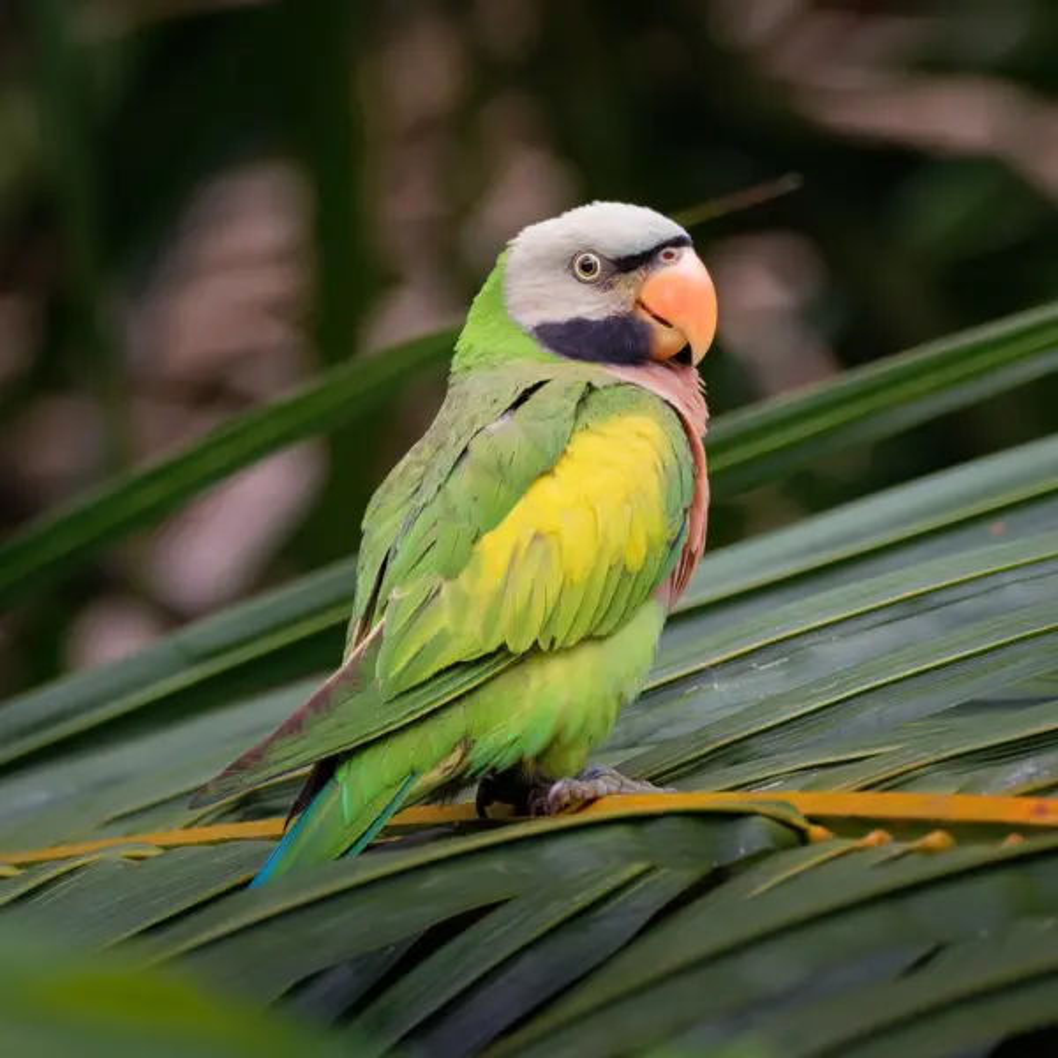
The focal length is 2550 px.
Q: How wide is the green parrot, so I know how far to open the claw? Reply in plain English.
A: That'd be about 82 mm.
